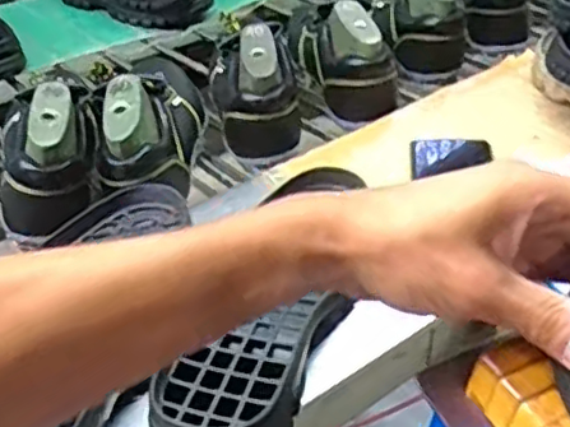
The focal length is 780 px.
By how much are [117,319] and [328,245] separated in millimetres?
92

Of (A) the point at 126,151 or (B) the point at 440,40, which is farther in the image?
(B) the point at 440,40

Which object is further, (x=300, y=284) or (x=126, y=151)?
(x=126, y=151)

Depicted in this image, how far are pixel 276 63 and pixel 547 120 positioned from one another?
28.2 centimetres

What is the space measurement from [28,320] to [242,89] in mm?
527

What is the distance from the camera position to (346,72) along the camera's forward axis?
0.843m

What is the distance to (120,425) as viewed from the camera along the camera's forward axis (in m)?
0.496

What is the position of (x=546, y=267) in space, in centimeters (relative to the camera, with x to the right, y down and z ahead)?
(12.4, 2.5, 38.2)

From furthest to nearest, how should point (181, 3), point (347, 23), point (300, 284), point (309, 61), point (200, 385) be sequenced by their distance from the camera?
point (181, 3) > point (309, 61) > point (347, 23) > point (200, 385) > point (300, 284)

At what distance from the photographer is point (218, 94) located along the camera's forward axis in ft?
2.770

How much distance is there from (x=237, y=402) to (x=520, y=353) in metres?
0.193

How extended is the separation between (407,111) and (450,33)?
19.7 centimetres

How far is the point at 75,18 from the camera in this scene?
3.941ft

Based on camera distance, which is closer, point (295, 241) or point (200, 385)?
point (295, 241)

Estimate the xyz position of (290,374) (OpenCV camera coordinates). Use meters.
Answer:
(0.003, 0.100, 0.492)

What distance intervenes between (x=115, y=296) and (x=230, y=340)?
231 millimetres

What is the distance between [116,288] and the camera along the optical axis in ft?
1.026

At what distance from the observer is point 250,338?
53.7 centimetres

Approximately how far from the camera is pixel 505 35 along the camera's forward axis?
1.031m

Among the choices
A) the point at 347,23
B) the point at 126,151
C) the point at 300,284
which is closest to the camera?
the point at 300,284

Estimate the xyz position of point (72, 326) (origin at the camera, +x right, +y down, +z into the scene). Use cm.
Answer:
(-8.4, 4.5, 30.6)

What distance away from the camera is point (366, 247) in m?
0.332

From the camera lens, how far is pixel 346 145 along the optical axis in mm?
800
